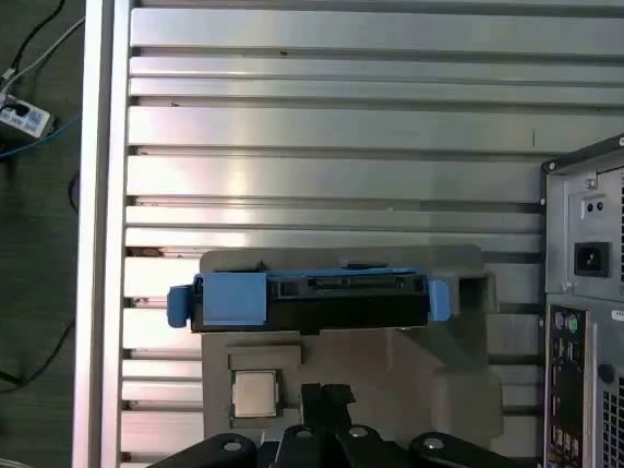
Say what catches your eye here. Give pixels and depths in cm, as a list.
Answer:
- tabletop (331, 115): 34.5 cm
- small square silver chip (255, 393): 31.4 cm
- pale grey plastic holder (445, 348): 33.1 cm
- disk (309, 300): 18.3 cm

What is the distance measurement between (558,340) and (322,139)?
0.230m

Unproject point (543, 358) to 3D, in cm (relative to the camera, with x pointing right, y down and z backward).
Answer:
(18.2, 9.8, -34.3)

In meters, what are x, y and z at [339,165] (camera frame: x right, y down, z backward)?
(0.022, -0.054, -0.343)

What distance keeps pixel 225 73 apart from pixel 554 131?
0.267 m

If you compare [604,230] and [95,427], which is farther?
[95,427]

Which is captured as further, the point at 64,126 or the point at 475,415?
the point at 64,126

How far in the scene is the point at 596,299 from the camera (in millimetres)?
297

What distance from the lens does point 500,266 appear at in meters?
0.344

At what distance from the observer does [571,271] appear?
0.326 metres

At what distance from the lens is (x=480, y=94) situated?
1.148 ft

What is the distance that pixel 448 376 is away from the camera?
0.638 ft

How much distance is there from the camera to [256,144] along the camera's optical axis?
34.2cm

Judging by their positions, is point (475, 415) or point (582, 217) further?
point (582, 217)

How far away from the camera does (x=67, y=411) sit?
113.2cm

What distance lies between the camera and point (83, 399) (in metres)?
0.325

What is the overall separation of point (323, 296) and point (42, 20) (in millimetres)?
1402

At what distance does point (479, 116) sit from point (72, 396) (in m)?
1.230
